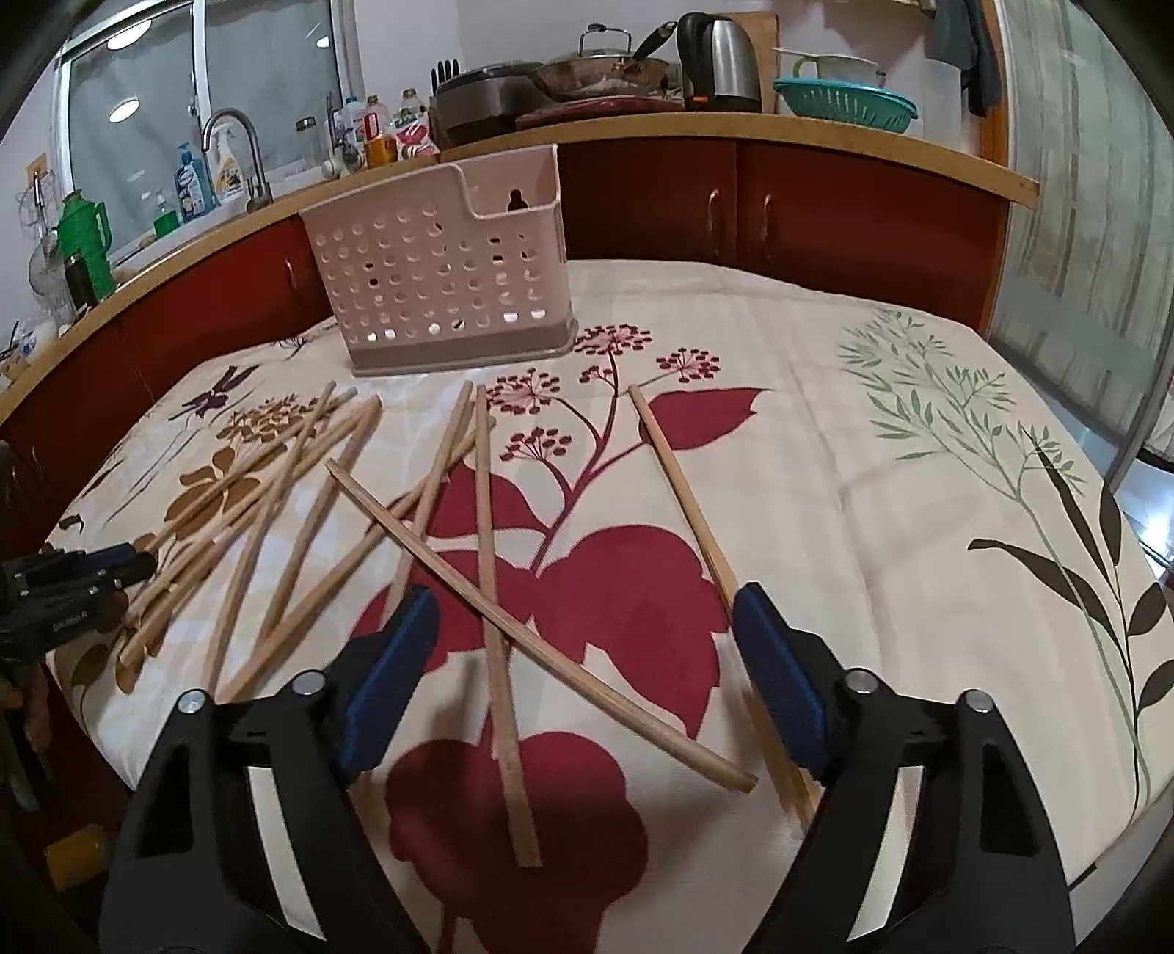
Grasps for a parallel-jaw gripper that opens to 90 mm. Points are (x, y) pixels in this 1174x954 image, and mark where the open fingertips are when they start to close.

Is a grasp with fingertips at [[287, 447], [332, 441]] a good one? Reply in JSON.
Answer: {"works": true}

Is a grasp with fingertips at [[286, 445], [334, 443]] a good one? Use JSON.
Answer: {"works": true}

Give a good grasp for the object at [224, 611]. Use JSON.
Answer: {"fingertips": [[285, 446], [332, 444]]}

